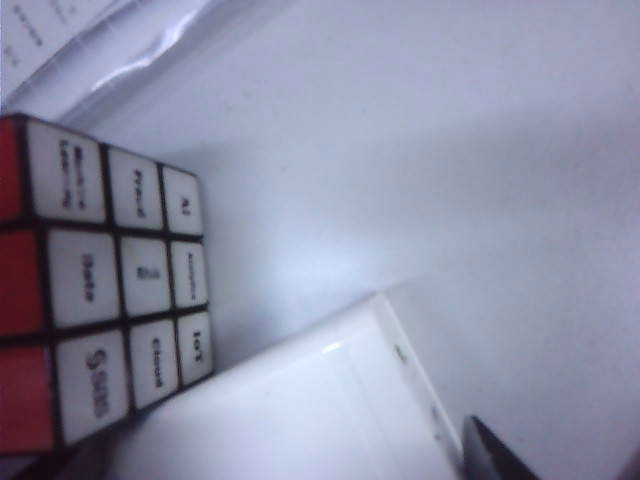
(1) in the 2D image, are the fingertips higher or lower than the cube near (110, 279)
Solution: Lower
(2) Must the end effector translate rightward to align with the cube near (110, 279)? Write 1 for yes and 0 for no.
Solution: 0
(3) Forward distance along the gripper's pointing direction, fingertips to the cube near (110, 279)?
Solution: Around 0.5 in
